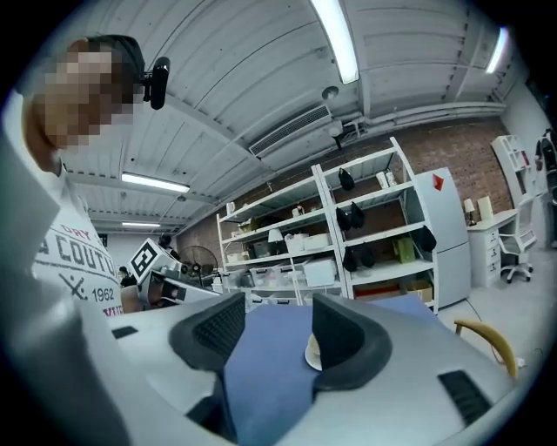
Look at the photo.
### What is the depth value of the point at (309,127)? No need to be exact. Spell it out.
five feet

### What is the depth value of the point at (301,138)? No need to be exact. Spell it out.
five feet

### What is the depth value of the point at (289,285)? No need to be exact. Spell it out.
five feet

### What is the depth value of the point at (193,217)? No need to be exact. Spell it out.
fourteen feet

### What is the depth value of the point at (254,154)? No need to be exact. Spell it out.
six feet

### What is the depth value of the point at (269,186)? No need to be exact. Spell it out.
seven feet

